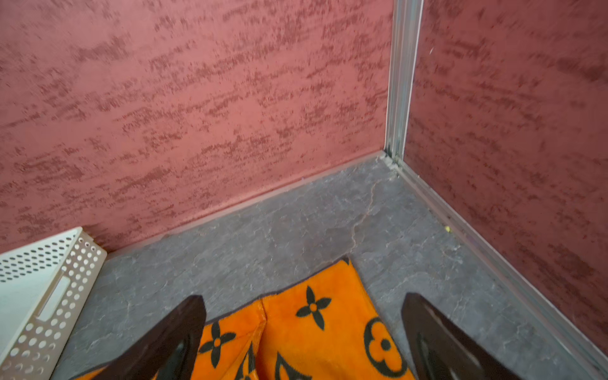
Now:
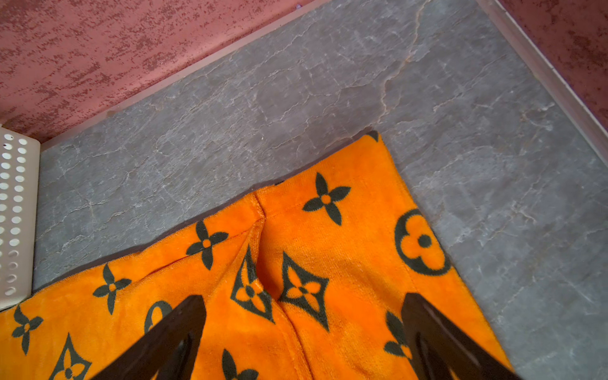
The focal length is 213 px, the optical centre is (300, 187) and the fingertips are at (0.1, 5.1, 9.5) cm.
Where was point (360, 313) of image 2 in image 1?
out of view
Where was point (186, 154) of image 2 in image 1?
[214, 268]
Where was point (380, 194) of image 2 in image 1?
[352, 305]
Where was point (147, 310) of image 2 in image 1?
out of view
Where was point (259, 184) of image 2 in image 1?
[265, 294]
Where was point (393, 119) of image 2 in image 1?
[360, 251]
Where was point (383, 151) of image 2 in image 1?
[353, 272]
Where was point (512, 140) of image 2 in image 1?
[438, 269]
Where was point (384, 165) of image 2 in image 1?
[354, 282]
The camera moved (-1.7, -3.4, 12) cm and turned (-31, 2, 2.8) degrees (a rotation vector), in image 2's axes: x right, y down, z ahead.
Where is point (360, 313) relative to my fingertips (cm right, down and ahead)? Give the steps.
Same point in image 1: out of view, so can't triangulate
Depth by eye ~ 20.8 cm
Right of the camera ~ 5.9 cm
Down from the camera ~ 11.5 cm
From the fingertips = (right, down, depth) - fingertips = (5.9, 11.5, 20.8) - (0.1, 5.1, 9.5) = (5.8, 6.4, 11.3) cm
Between the fingers? no
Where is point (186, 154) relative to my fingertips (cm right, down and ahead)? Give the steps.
Same point in image 1: (214, 268)
Lens distortion: small
Corrected for the turn = (214, 268) rotated by (31, -2, -2.8) degrees = (211, 153)
Disparity in x = 211 - 186 = 25 px
Pixels from centre = 211 - 300 = -89 px
Depth = (focal length * move right - pixels from centre * move ahead) / disparity = (213 * (-1.7) - (-89) * 12) / 25 = (-362.1 - (-1068)) / 25 = 705.9 / 25 = 28.2 cm
Right of the camera ~ -15.1 cm
Down from the camera ~ -4.2 cm
From the fingertips = (right, down, depth) - fingertips = (-15.1, -4.2, 28.2) - (0.1, 5.1, 9.5) = (-15.2, -9.3, 18.7) cm
Between the fingers? no
